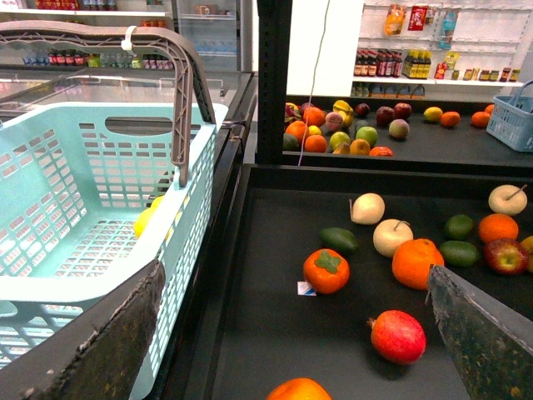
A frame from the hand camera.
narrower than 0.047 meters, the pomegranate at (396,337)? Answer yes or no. no
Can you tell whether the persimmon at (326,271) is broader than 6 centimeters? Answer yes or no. yes
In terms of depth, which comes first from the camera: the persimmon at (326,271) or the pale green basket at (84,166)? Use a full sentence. Checking the persimmon at (326,271) against the pale green basket at (84,166), the one with less depth is the pale green basket.
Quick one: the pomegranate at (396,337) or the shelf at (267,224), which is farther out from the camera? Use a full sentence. Of the shelf at (267,224) and the pomegranate at (396,337), the one with the larger depth is the shelf.
